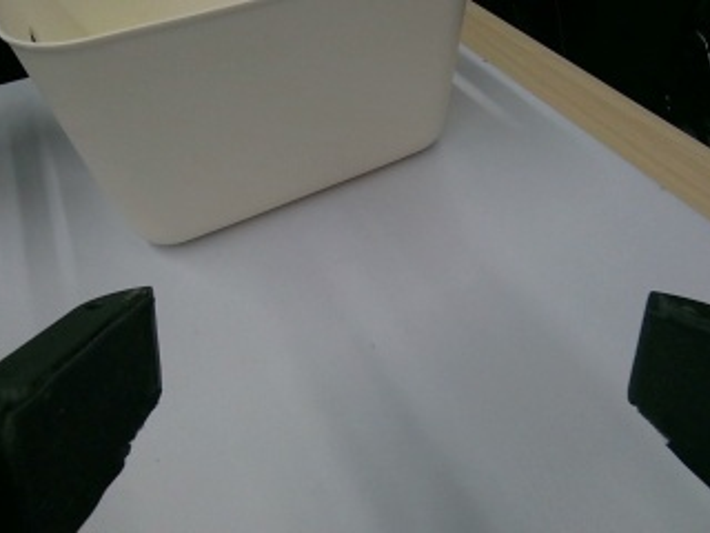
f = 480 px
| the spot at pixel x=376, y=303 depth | 0.29 m |
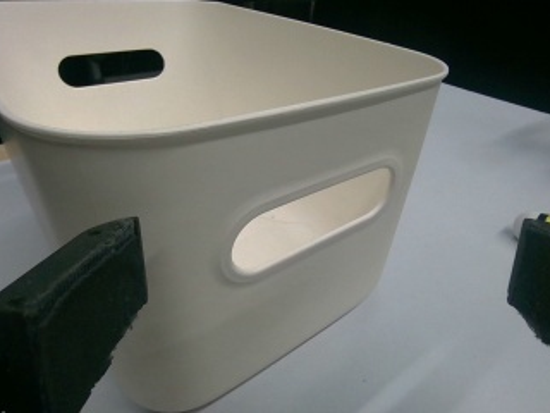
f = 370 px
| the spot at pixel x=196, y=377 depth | 0.17 m |
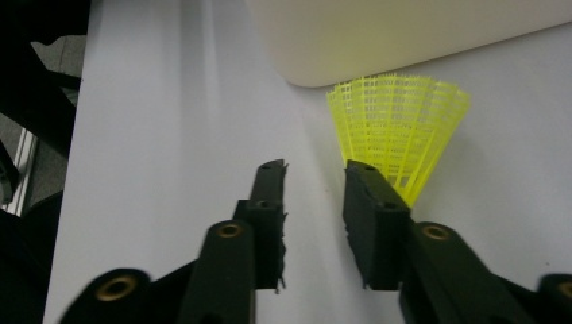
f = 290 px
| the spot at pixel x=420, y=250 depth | 0.06 m |
